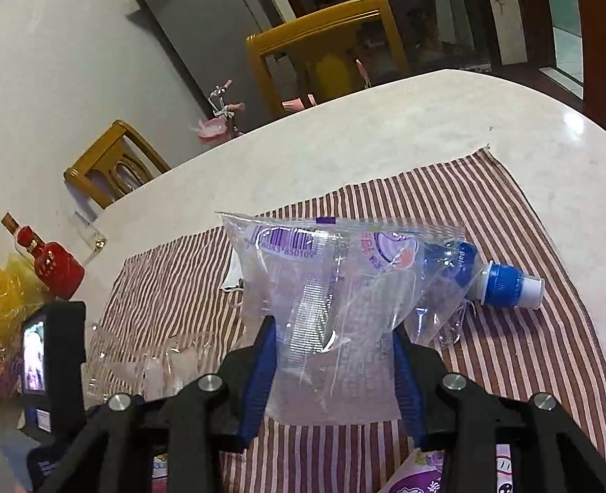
I'd like the distance from the camera to the striped cloth @ 553,325. Report lengths in centimetres.
Answer: 16.6 cm, roughly.
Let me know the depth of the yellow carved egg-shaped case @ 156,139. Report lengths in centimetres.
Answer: I can't answer that: there isn't a yellow carved egg-shaped case in the photo.
Find the depth of point 416,419. Report lengths in centimetres.
Answer: Point 416,419 sits about 6.6 cm away.
